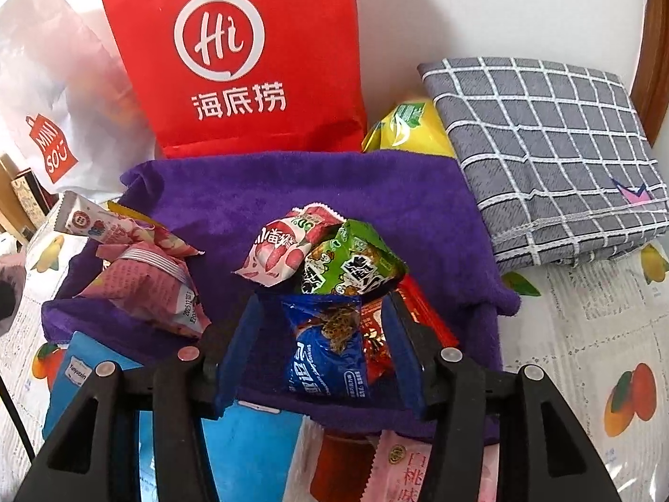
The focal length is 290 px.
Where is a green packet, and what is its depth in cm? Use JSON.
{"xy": [352, 263], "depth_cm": 16.5}
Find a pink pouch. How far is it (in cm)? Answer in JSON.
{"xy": [147, 282], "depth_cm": 15.3}
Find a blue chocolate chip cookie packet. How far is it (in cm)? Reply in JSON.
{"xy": [328, 366], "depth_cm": 13.6}
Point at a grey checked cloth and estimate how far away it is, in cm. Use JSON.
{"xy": [549, 141], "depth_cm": 21.7}
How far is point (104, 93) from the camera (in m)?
0.242
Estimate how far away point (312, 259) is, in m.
0.175
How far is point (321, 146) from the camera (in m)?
0.269
